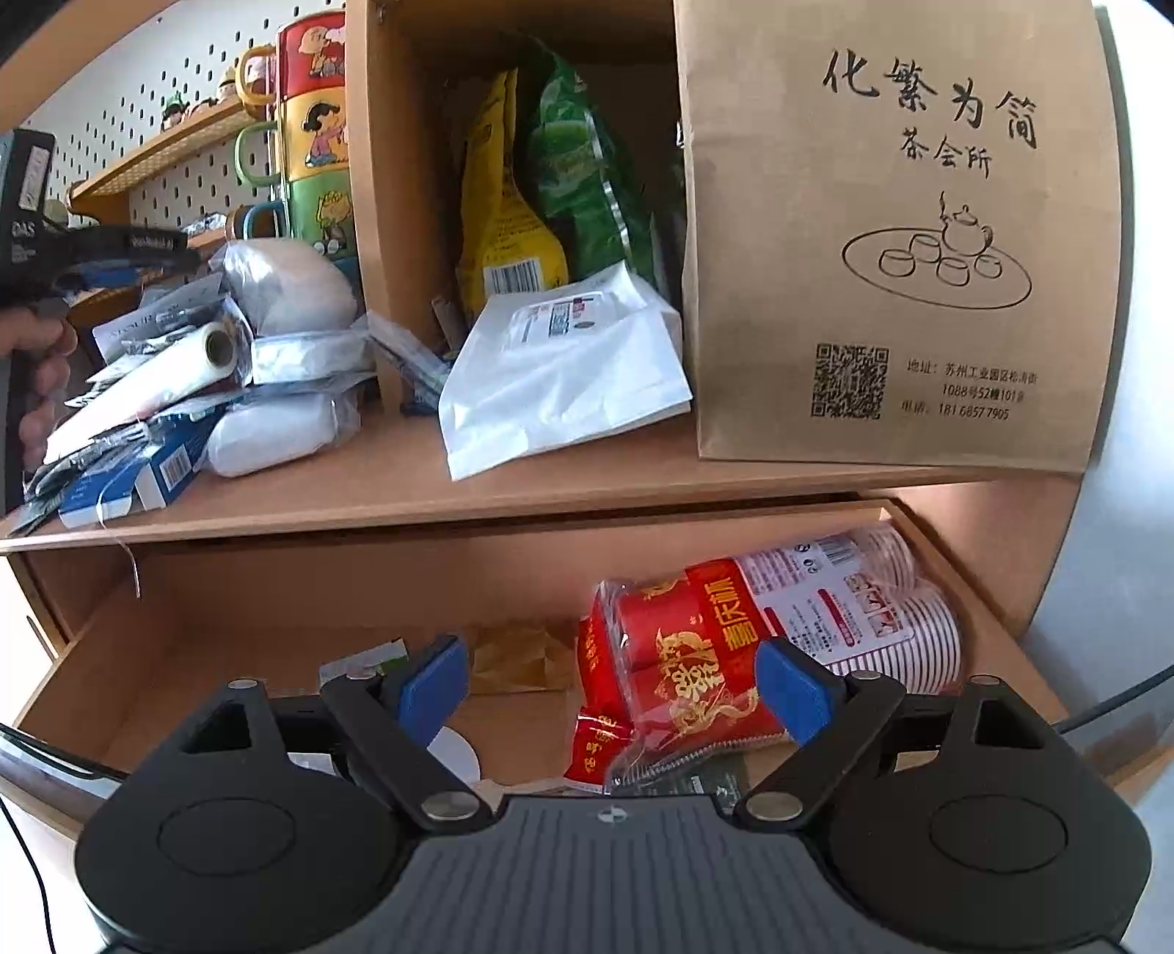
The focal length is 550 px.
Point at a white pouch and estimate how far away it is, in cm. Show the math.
Location: (566, 367)
Opposite edges: (441, 397), (681, 328)
Size in pixels = √((681 - 441)² + (397 - 328)²) = 250 px
Actual size ≈ 10.0 cm
Distance from the camera = focal length × actual size / size in pixels = 550 × 10.0 / 250 = 22.0 cm
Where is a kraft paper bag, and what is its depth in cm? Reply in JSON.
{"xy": [880, 257], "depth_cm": 17.6}
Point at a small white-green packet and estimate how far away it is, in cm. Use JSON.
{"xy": [367, 656], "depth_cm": 40.4}
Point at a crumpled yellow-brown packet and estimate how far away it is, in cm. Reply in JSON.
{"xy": [521, 656], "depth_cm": 40.0}
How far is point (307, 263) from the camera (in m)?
0.291
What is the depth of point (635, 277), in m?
0.306
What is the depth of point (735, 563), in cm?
35.6
